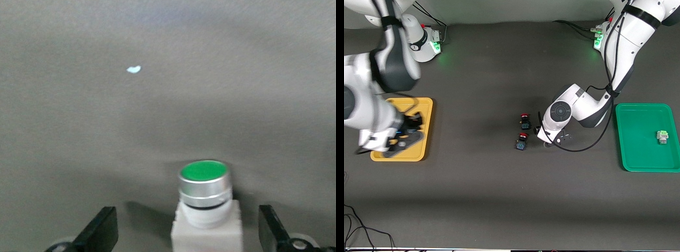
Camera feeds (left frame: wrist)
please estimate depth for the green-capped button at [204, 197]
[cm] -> 12.0cm
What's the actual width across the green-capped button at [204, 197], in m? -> 0.027m
